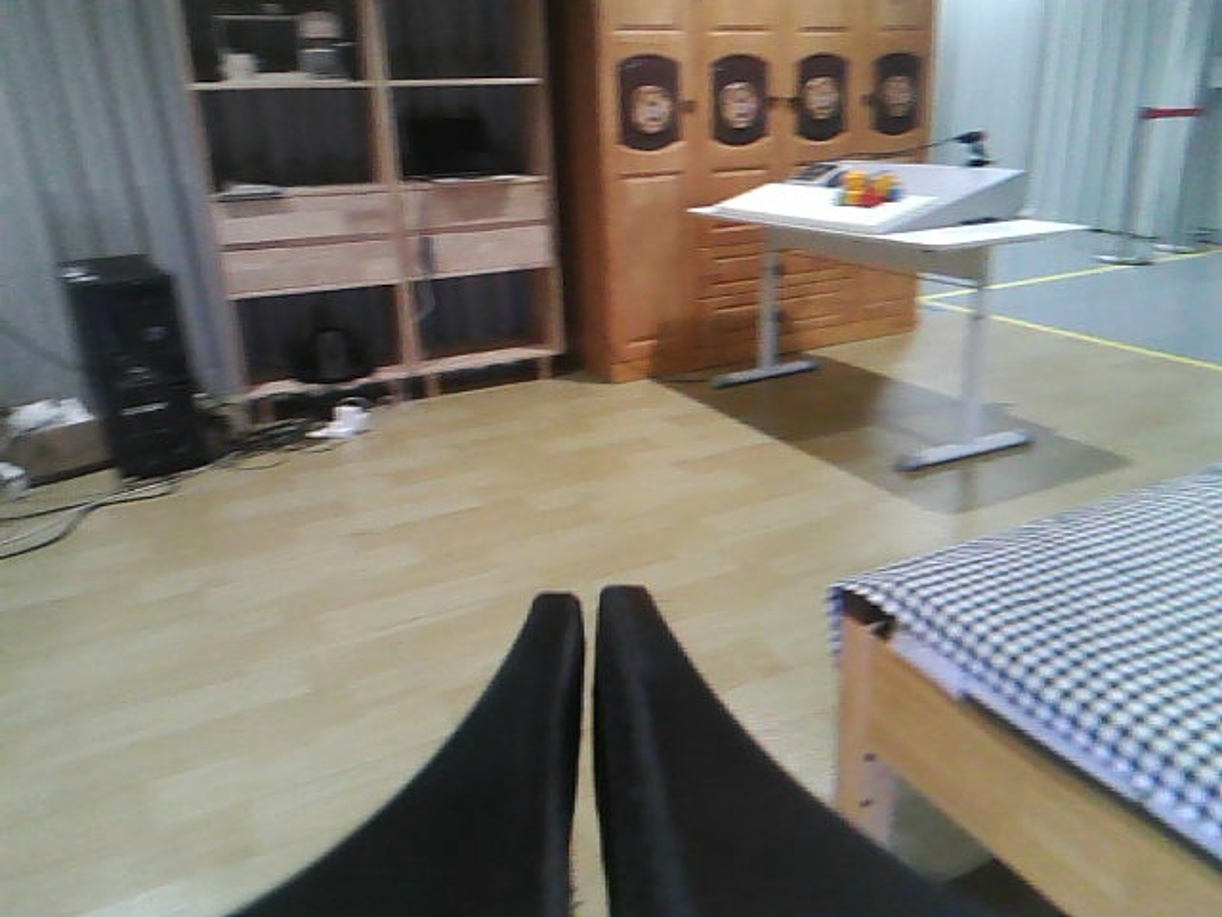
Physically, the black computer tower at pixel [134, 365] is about 72.6cm in length.
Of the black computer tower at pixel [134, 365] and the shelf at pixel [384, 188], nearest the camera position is the black computer tower.
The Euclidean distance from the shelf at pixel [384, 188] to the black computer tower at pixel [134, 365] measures 103.4cm.
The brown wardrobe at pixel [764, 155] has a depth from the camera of 377.4cm.
